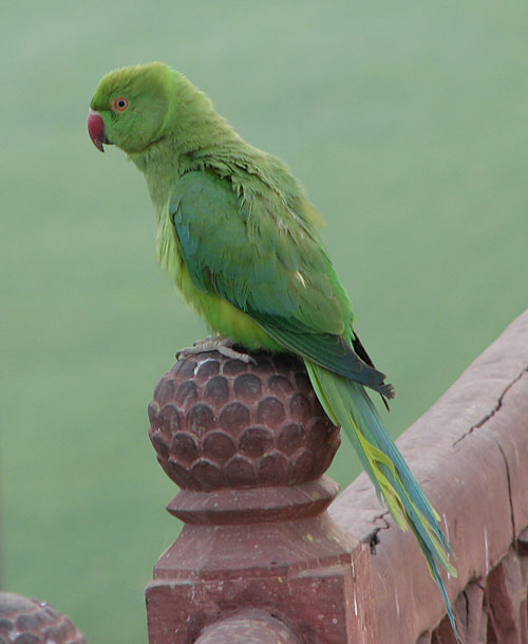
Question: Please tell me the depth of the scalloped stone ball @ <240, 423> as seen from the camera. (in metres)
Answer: approximately 0.795 m

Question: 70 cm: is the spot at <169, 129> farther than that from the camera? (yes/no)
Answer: yes

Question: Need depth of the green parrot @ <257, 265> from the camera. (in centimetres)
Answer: approximately 101.7 cm

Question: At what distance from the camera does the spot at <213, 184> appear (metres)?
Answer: approximately 1.056 m

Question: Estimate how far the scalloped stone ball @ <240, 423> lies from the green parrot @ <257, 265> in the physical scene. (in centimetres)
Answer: approximately 23.7 cm

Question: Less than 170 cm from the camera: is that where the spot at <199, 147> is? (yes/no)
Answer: yes

